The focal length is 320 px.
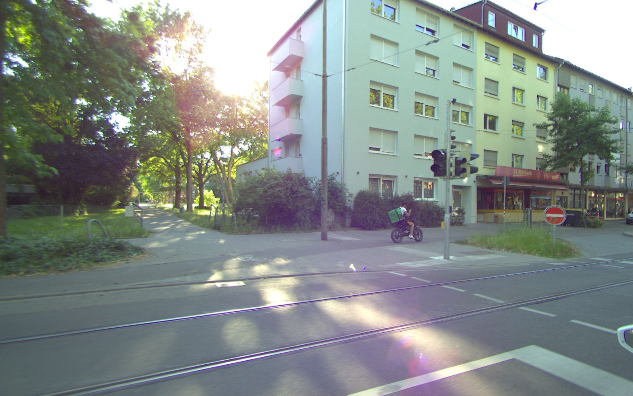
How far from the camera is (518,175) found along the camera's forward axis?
27.4 meters

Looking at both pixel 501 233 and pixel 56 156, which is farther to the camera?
pixel 56 156

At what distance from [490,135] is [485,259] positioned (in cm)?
2121

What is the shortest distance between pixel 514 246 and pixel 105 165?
25.1 meters

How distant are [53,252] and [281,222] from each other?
10625 millimetres

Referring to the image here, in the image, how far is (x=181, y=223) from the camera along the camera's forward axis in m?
18.0

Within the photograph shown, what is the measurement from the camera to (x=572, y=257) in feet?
31.2

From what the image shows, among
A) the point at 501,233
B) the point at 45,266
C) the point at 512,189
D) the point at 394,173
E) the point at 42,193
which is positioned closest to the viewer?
the point at 45,266

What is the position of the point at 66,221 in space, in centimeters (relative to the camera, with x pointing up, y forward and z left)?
(-98, 1571, 1224)

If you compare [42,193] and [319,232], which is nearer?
[319,232]

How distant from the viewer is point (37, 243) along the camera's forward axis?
7.87 meters

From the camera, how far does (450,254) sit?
9871 mm

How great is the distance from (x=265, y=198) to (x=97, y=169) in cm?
1401

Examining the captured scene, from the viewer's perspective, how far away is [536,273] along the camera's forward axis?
723 cm

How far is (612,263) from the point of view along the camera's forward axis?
859 cm

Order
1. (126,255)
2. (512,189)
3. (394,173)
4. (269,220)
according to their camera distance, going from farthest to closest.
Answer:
(512,189) > (394,173) > (269,220) > (126,255)

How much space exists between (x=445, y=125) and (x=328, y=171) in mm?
11867

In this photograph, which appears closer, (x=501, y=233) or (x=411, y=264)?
(x=411, y=264)

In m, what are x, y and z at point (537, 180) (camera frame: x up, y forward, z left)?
(1.72, 28.94, -19.51)

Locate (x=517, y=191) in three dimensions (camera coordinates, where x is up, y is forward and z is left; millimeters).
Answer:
(787, 29110, -17776)

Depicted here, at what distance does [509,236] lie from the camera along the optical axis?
40.0 feet

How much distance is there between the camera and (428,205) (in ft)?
68.2

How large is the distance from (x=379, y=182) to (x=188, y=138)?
2410cm
